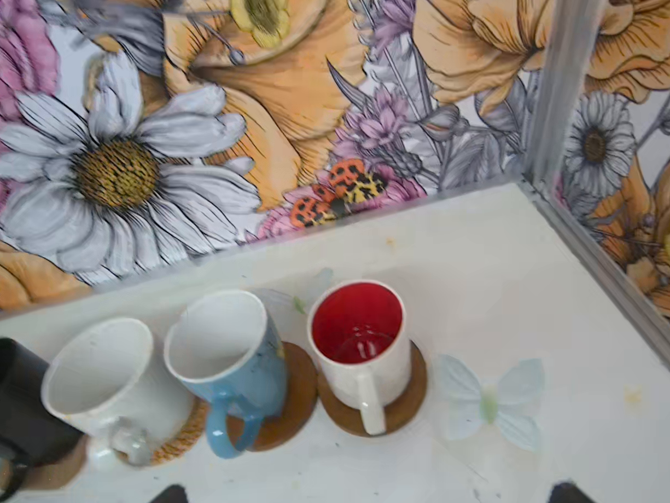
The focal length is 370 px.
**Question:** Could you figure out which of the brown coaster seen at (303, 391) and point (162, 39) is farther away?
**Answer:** Point (162, 39)

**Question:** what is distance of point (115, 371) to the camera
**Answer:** 37.6 cm

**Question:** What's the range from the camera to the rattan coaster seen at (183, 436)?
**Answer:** 36.5 cm

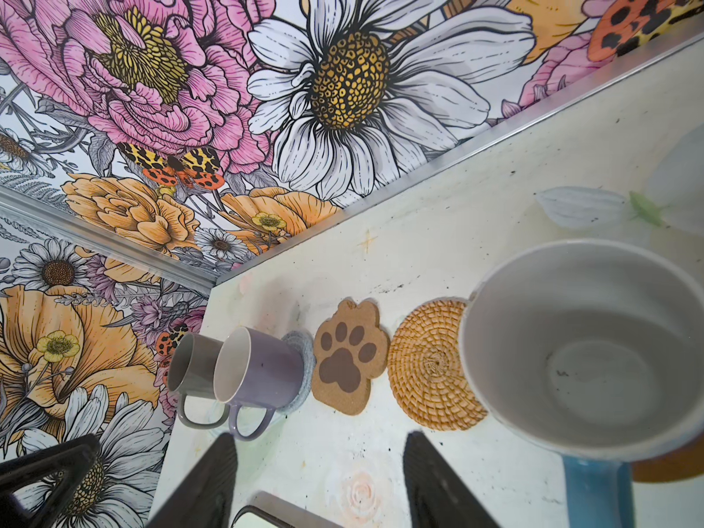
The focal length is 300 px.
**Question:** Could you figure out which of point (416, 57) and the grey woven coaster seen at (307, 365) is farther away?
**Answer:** The grey woven coaster seen at (307, 365)

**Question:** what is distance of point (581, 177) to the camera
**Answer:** 26.6 cm

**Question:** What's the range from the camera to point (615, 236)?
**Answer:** 23.5 cm

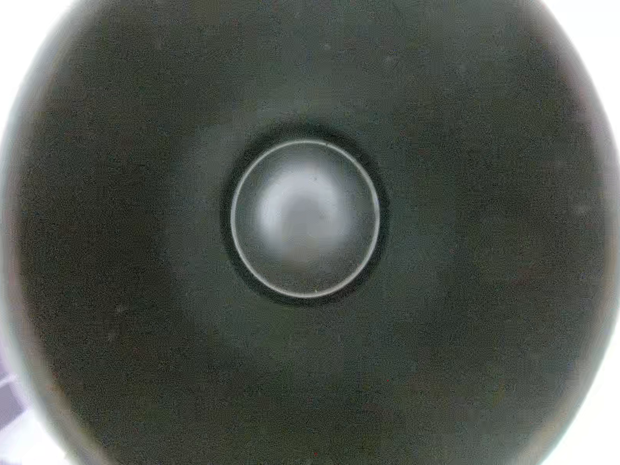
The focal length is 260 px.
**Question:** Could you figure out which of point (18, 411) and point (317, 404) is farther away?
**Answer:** Point (18, 411)

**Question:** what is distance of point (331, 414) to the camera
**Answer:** 7.5 cm

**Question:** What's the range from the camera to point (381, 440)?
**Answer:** 7.5 cm

